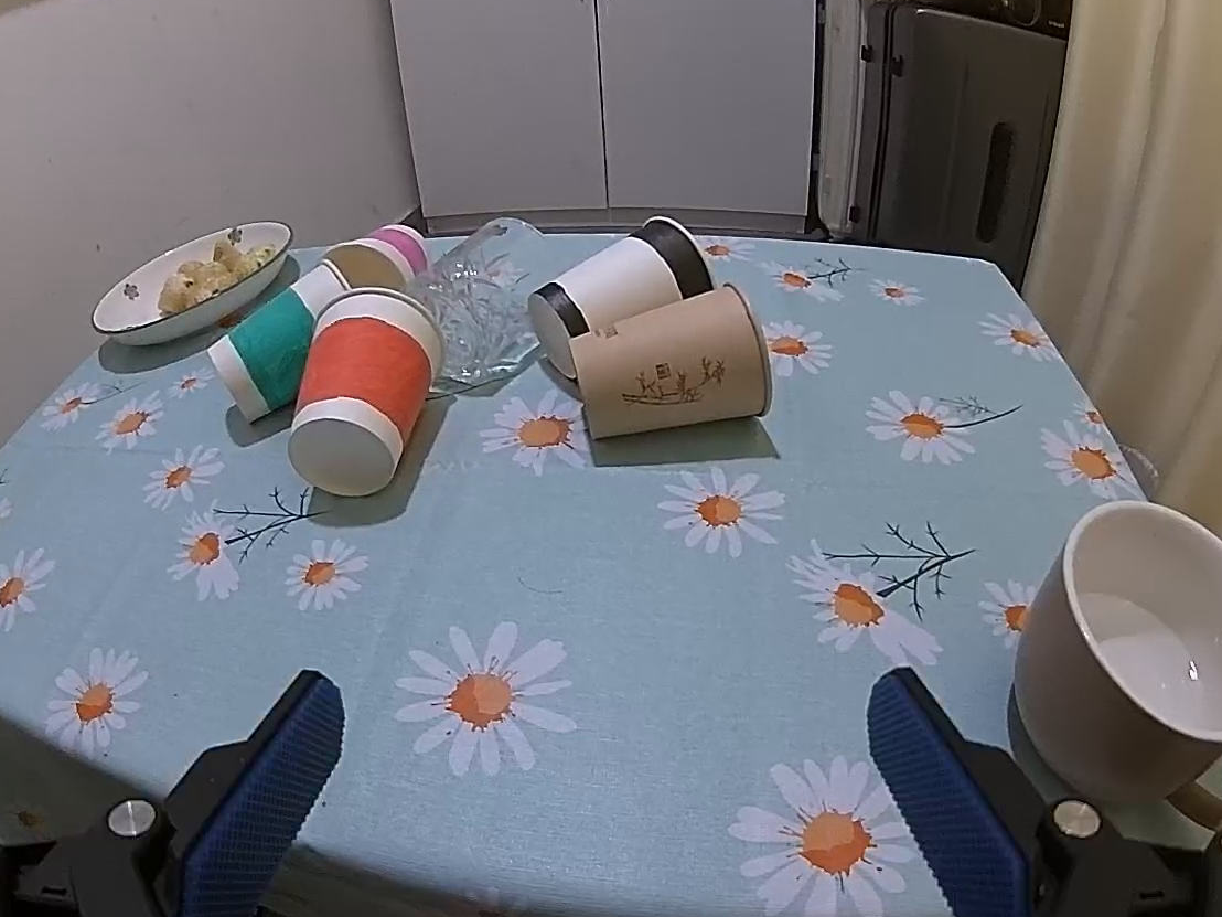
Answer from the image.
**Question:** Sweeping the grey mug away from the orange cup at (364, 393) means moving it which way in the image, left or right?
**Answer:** right

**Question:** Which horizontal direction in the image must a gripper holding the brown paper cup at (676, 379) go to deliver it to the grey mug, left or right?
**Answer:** right

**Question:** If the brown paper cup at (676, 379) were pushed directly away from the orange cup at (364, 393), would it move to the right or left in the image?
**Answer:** right

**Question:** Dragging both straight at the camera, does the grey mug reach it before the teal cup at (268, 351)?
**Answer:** yes

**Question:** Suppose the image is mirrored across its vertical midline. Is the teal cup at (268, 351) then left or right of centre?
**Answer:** right

